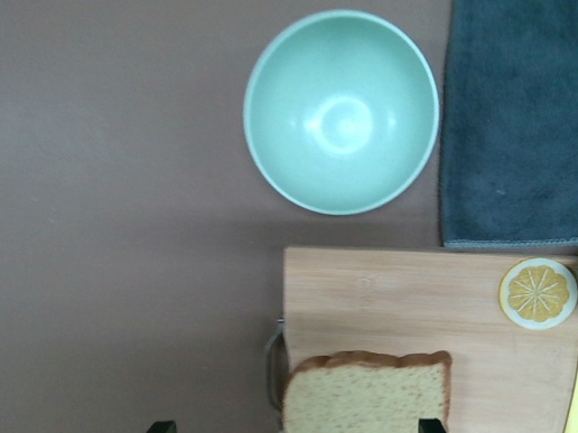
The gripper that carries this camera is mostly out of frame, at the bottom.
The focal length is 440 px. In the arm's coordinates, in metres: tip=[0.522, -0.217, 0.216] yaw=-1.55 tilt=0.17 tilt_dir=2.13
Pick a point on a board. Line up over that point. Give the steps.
Board: at (415, 302)
Where the gripper would land: (348, 290)
Offset right in the image ≈ 0.056 m
Offset up in the image ≈ -0.008 m
Image right, in the arm's axes = (cos(yaw), sin(yaw)) = (cos(-1.55), sin(-1.55)) = (0.021, -1.000)
Image up, in the arm's axes = (-sin(yaw), cos(yaw)) = (1.000, 0.021)
Move = offset right · image right + offset up · image up = 0.056 · (0.021, -1.000) + (-0.008) · (1.000, 0.021) = (-0.007, -0.056) m
New position = tip + move = (0.522, -0.217) + (-0.007, -0.056) = (0.515, -0.273) m
Length of the move = √((-0.007)² + (-0.056)²) = 0.056 m
Lined up already (within 0.02 m)? 0.056 ≥ 0.02, so no
